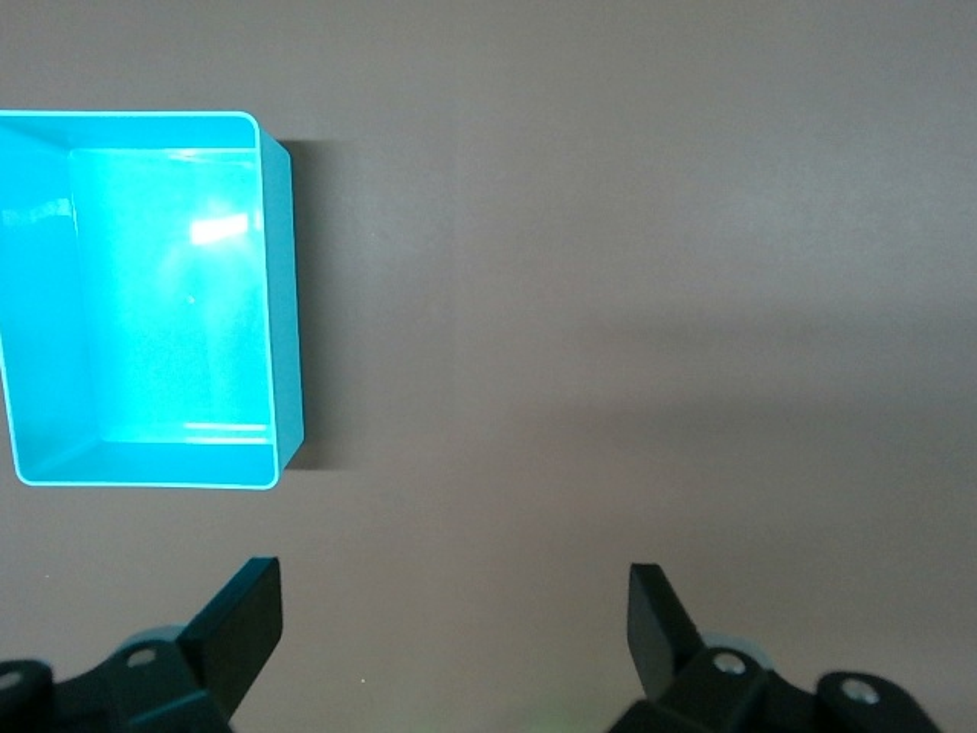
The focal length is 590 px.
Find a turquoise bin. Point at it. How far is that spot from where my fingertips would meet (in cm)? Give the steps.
Where the fingertips would meet: at (456, 596), depth ≈ 16.4 cm
Turquoise bin: at (150, 316), depth ≈ 60.6 cm
Forward = object depth - fingertip depth = 60.6 - 16.4 = 44.2 cm
Right of the fingertips ≈ -34.3 cm
Down from the fingertips ≈ -12.0 cm
Straight-line distance = √(forward² + right² + down²) = √(44.2² + (-34.3)² + (-12.0)²) = 57.2 cm
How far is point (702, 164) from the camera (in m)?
0.570
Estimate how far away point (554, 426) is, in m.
0.619
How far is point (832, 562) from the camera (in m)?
0.643
